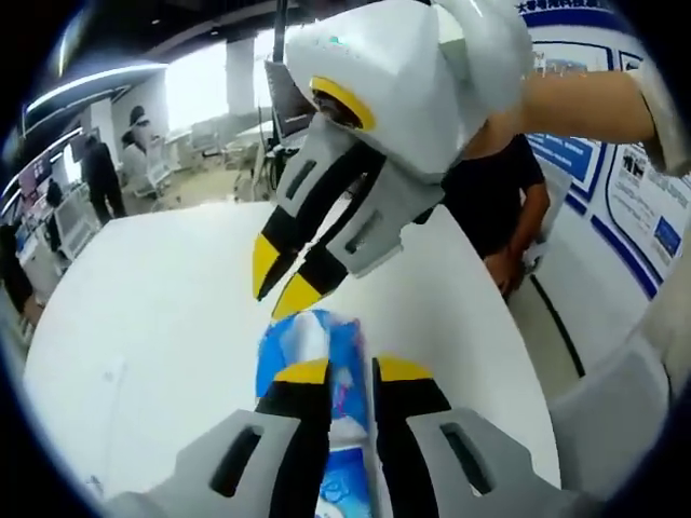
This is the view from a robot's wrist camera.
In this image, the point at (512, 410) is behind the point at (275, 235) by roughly 3.7 cm.
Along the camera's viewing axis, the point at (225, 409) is 17.1 cm out.
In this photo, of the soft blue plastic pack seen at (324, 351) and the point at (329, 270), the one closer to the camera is the point at (329, 270).
